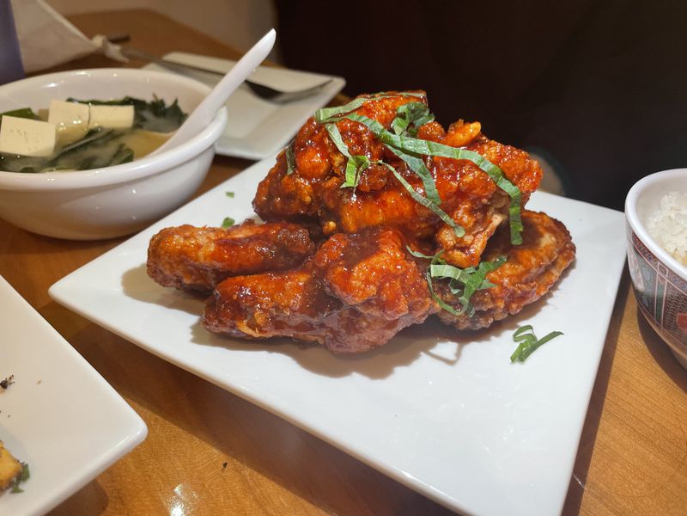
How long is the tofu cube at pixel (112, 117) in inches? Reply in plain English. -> About 1.0in, I think.
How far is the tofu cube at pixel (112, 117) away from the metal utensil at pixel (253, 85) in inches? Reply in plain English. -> About 5.1in apart.
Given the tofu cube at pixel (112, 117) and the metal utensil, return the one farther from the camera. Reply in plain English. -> I'd go with the metal utensil.
